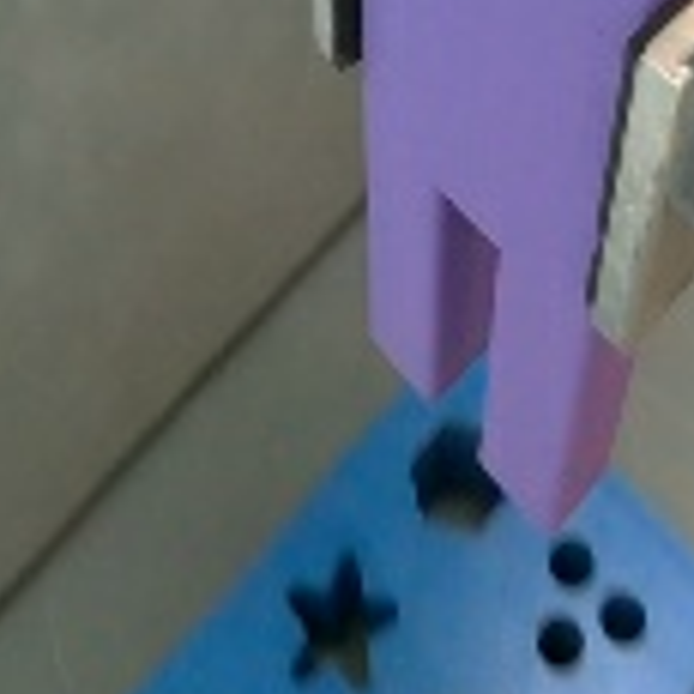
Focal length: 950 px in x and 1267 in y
Does the spot at pixel column 178, row 473 appear closer to the camera than the spot at pixel column 546, row 690 in this picture?
A: No
B: Yes
A
i need the depth for the spot at pixel column 105, row 196
A: 1011 millimetres
B: 685 millimetres
C: 315 millimetres
D: 465 millimetres
D
Can you tell how far the spot at pixel column 292, row 232 is from the camera?
A: 892 millimetres
B: 514 millimetres
C: 1550 millimetres
D: 2694 millimetres
B
Range to the spot at pixel column 220, row 190?
A: 308 millimetres
B: 492 millimetres
B
Based on this photo, what's the distance between the spot at pixel column 105, row 196 and the spot at pixel column 292, row 232?
A: 100 millimetres
B: 363 millimetres
C: 190 millimetres
A
